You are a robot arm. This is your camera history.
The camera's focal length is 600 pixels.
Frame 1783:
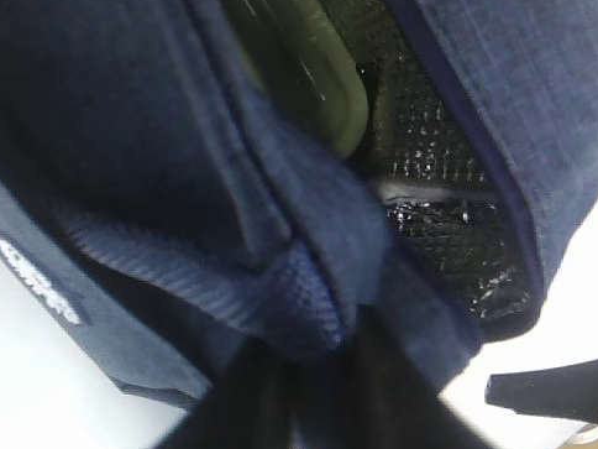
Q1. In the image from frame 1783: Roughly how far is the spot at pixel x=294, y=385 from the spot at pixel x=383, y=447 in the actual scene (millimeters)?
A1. 24 millimeters.

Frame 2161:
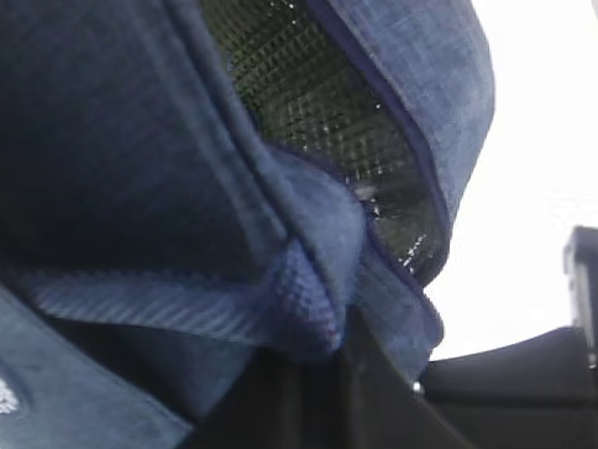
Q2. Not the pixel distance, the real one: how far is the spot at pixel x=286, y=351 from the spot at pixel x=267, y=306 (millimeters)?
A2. 10 millimeters.

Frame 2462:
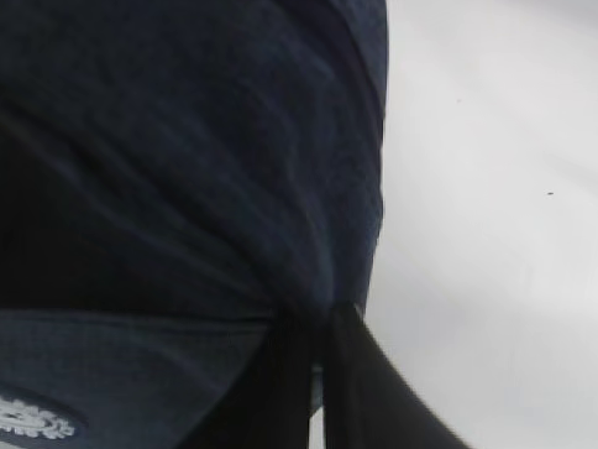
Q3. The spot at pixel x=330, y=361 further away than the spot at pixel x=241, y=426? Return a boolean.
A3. True

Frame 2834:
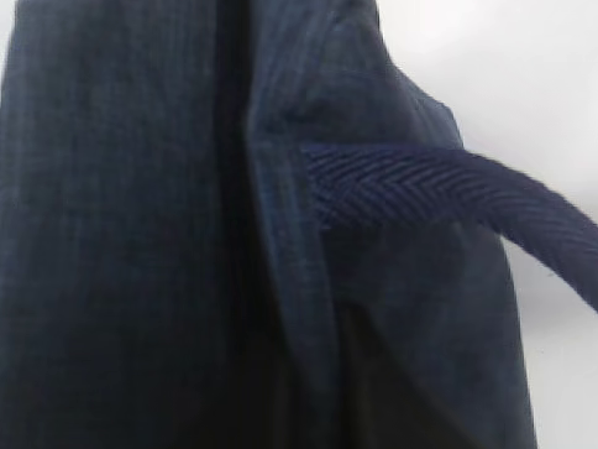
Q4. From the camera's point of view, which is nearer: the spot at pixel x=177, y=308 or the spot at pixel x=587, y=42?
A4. The spot at pixel x=177, y=308.

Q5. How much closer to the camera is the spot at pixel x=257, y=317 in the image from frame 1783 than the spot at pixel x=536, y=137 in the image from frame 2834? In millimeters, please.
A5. 109 millimeters.

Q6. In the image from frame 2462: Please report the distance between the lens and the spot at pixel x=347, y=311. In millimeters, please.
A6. 115 millimeters.

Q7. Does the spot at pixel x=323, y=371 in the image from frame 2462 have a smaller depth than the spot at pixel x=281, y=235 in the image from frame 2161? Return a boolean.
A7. False

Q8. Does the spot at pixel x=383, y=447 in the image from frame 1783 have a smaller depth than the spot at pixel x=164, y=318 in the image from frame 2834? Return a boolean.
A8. True

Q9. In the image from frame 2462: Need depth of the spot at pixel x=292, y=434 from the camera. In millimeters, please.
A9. 78 millimeters.

